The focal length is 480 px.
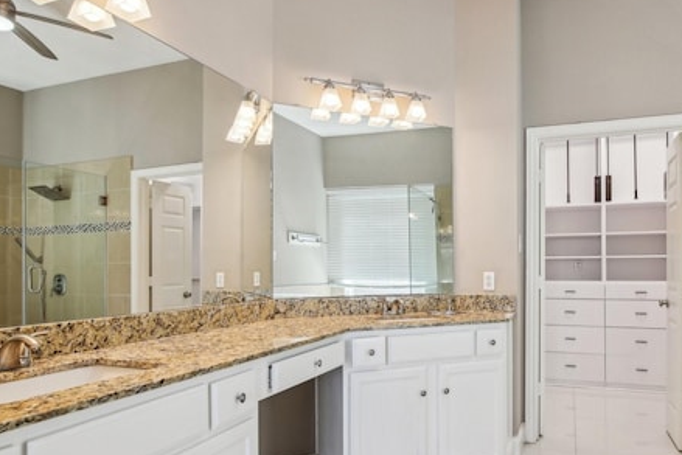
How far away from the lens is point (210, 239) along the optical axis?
2378 mm

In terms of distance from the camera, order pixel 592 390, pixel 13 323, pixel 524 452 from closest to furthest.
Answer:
pixel 13 323, pixel 524 452, pixel 592 390

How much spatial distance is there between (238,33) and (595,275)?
13.2ft

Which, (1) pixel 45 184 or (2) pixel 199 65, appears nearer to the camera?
(1) pixel 45 184

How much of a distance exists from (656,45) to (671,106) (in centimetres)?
40

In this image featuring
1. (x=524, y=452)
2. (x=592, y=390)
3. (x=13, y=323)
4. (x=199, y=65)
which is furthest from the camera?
(x=592, y=390)

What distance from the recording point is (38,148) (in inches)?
65.7

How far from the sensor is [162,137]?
213 centimetres

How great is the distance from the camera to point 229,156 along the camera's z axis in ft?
8.21

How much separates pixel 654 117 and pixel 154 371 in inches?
119

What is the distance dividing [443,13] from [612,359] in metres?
3.40

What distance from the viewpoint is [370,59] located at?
9.69ft

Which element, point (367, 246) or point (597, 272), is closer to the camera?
point (367, 246)

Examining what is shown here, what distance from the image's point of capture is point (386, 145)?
2955mm

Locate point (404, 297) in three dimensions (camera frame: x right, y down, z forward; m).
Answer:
(0.39, 0.42, 2.86)

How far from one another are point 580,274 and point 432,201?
2674 mm

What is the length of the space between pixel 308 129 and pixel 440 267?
1144 mm

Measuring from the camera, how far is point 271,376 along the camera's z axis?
1759 mm

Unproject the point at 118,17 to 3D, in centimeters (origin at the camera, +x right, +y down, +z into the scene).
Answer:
(-80, -76, 193)

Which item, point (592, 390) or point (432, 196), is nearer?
point (432, 196)

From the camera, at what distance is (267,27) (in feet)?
9.17

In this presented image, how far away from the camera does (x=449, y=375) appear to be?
92.5 inches

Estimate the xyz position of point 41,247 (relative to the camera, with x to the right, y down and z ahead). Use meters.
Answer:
(-0.94, 0.07, 1.65)
